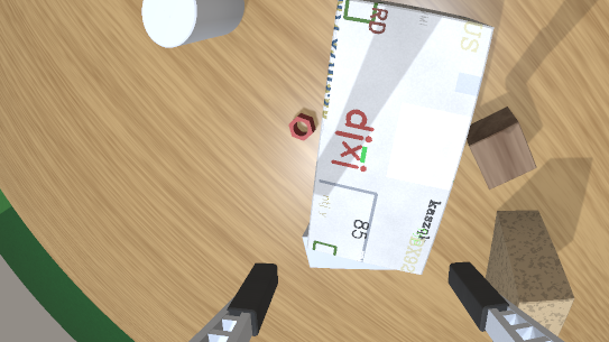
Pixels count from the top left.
Relative to my gripper, is the box at (527, 271) on the left or the right?
A) right
B) left
A

The nut at (297, 131) left of the gripper?
A) Yes
B) No
A

0.2 metres forward along the gripper axis — would that still leave it short of the nut at (297, 131)?
A) Yes
B) No
B

Distance between end-effector fingertips and the box at (393, 129)?
A) 0.03 metres
B) 0.02 metres
C) 0.06 metres
D) 0.13 metres
C

Vertical misalignment, gripper frame, to the nut at (297, 131): how much and which way?
A) 0.06 metres up
B) 0.06 metres down
A

quick check: the block at (500, 148) left or right of the tool tip
A) left
B) right
B

